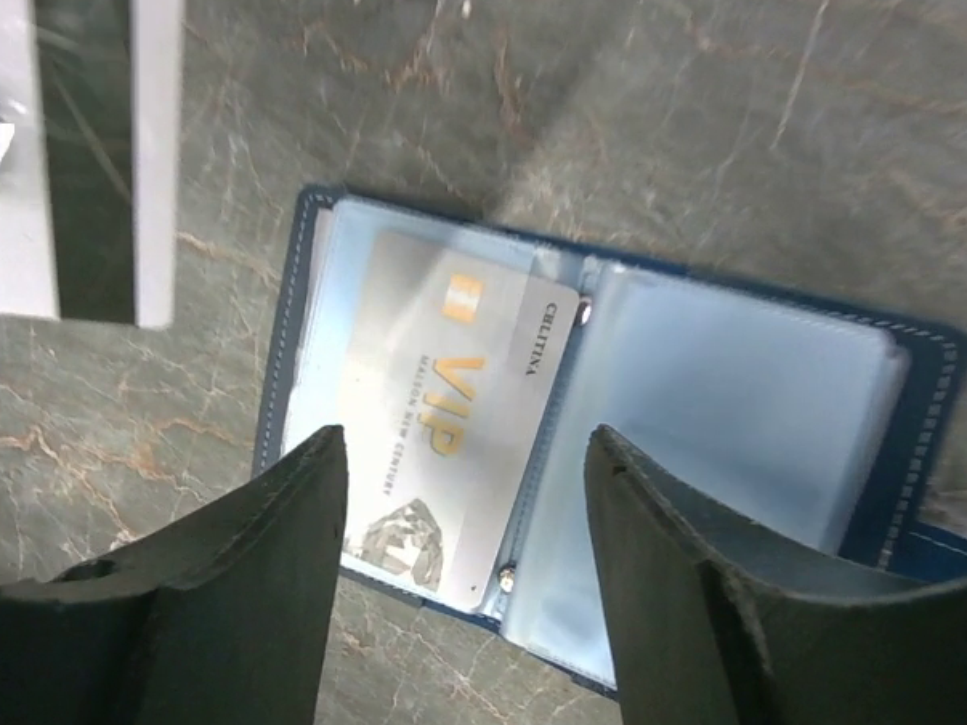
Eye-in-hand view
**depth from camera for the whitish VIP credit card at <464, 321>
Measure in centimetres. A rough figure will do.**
approximately 17 cm

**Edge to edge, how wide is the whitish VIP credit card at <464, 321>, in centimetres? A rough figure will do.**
approximately 5 cm

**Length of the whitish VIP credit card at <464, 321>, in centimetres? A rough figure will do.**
approximately 8 cm

